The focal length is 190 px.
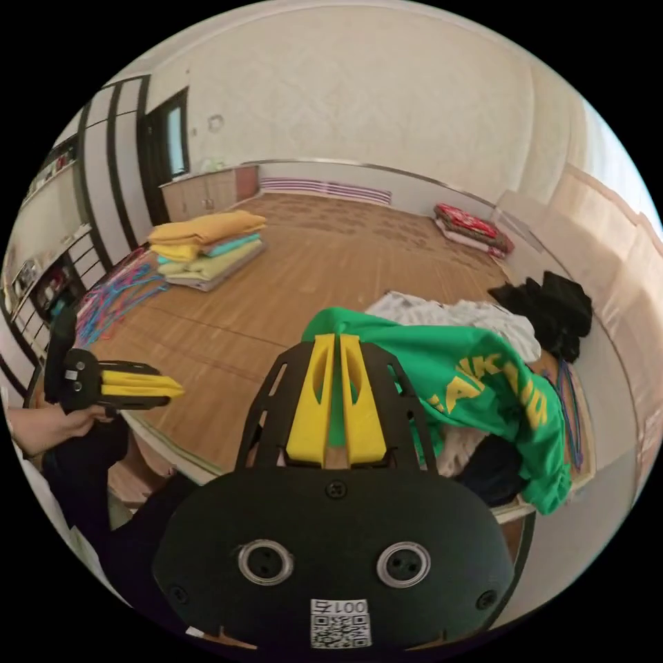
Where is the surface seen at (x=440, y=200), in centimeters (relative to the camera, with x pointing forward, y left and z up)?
(124.5, -90.1, 114.2)

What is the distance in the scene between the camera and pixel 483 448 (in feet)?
0.734

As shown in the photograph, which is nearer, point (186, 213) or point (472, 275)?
point (472, 275)

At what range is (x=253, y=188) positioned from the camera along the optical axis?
1390 millimetres

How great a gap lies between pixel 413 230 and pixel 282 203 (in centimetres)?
94.4

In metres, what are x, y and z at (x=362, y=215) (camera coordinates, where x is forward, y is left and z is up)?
(1.113, -0.186, 0.791)

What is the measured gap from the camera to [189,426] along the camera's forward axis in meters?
0.250

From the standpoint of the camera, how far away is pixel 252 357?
0.363 metres

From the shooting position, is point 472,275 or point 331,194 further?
point 331,194

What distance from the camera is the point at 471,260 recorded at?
866 millimetres

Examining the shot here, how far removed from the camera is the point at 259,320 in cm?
43.2

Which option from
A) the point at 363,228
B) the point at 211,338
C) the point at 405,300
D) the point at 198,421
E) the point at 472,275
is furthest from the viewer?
the point at 363,228

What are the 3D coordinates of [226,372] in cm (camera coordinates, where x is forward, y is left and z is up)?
(33.1, 20.3, -6.7)

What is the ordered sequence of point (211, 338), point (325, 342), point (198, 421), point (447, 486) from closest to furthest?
point (447, 486)
point (325, 342)
point (198, 421)
point (211, 338)

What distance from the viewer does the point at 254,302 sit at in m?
0.471

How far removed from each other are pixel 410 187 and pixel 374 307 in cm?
147.1

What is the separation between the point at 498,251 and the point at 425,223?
58.4cm

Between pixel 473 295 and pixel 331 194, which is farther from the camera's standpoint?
pixel 331 194

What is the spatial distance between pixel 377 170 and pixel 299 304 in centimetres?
152.8

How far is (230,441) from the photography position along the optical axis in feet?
0.826

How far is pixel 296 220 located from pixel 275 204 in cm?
45.3

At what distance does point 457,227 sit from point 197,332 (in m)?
1.448

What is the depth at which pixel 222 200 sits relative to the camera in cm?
128.4
